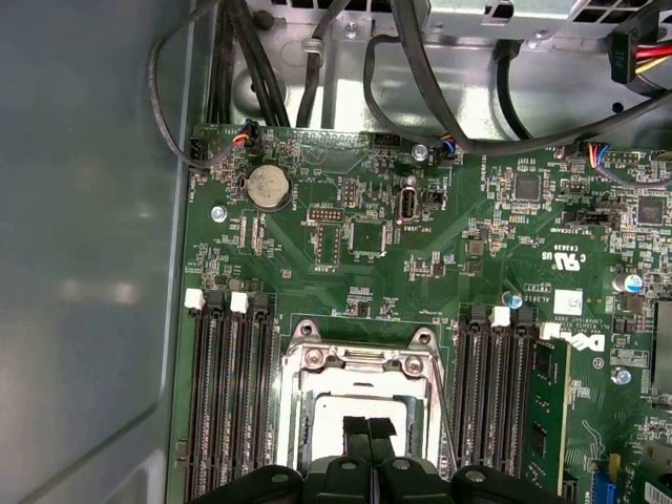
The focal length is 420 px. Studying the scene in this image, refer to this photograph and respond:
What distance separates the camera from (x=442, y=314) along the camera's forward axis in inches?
7.73

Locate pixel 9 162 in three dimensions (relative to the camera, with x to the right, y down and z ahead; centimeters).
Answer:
(-8.0, -2.4, 10.1)

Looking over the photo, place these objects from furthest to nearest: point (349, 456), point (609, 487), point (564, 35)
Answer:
point (564, 35) → point (609, 487) → point (349, 456)

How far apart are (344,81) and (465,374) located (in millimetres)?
158

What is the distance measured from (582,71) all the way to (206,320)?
22.5 centimetres

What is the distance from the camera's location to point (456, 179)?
0.649 ft

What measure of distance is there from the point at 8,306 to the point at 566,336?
213 millimetres

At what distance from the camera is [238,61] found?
21.7 centimetres

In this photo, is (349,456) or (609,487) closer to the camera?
(349,456)

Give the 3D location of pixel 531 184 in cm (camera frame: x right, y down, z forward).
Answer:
(9.3, -3.5, 19.6)

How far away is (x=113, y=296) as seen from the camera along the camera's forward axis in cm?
15.0

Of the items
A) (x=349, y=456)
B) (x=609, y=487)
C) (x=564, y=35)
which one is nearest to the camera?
(x=349, y=456)

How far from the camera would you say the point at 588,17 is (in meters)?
0.199

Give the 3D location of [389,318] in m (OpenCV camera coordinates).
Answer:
(0.025, 0.029, 0.197)

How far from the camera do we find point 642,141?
209 mm

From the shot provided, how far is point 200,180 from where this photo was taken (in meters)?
0.203

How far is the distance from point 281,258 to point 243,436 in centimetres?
8.7

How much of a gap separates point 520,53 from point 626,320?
142 millimetres

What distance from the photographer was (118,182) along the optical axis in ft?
0.487

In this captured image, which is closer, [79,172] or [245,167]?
[79,172]

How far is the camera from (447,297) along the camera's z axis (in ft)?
0.645

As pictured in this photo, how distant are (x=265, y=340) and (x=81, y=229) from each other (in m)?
0.095
